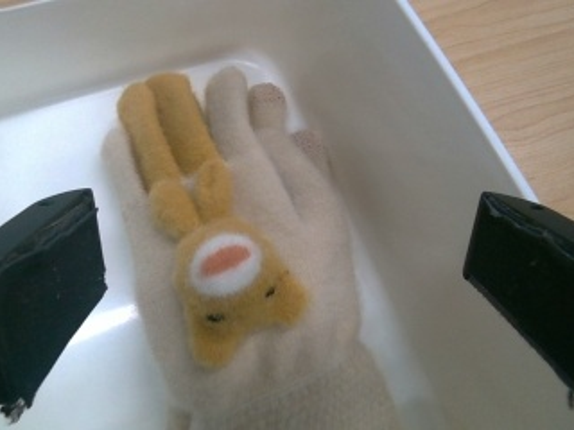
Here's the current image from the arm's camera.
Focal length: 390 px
What depth does the camera see the cream knit glove seen at (321, 276) at? Reply in plain English.
Answer: Around 13.9 cm.
please estimate depth for the surface at (191, 129)
Reply in plain English.
Answer: I'd say 16.5 cm.
How far does the camera sit from the surface at (131, 400)? Reply in plain English.
Answer: The surface at (131, 400) sits about 15.8 cm away.
Guess how far the surface at (278, 257) is from the lens. Reply in plain English.
Answer: It's about 13.0 cm away.
Who's farther from the camera here, the surface at (540, 142) or the surface at (472, 212)? Reply in plain English.
Answer: The surface at (540, 142), I'd say.
